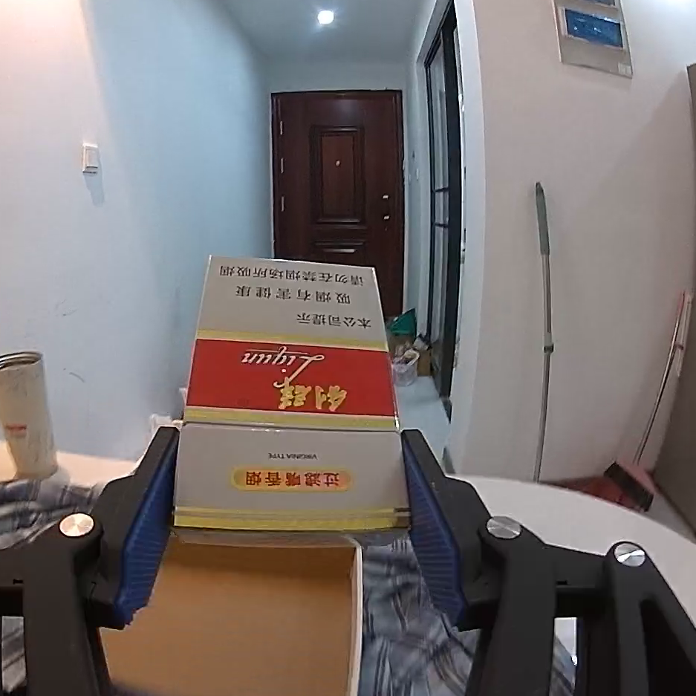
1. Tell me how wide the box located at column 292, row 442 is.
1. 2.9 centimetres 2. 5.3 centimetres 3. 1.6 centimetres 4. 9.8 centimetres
2. 5.3 centimetres
